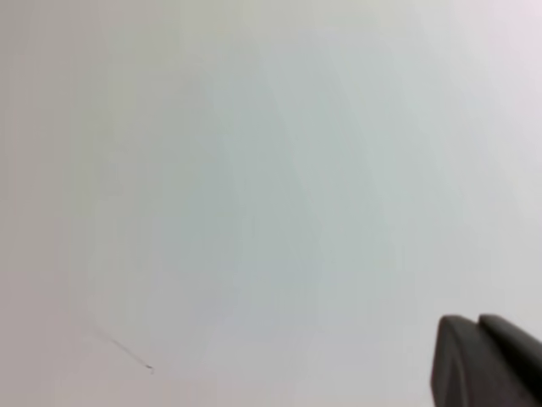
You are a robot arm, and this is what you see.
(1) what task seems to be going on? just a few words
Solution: no clear task visible
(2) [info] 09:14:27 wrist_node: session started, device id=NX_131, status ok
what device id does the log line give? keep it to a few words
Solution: device id NX_131
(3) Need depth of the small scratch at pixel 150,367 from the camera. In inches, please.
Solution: 22.4
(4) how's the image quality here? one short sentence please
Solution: it's bright and soft, with a washed-out look and little detail.
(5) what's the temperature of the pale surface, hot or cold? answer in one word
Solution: unknown
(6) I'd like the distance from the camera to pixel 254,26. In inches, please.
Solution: 20.9
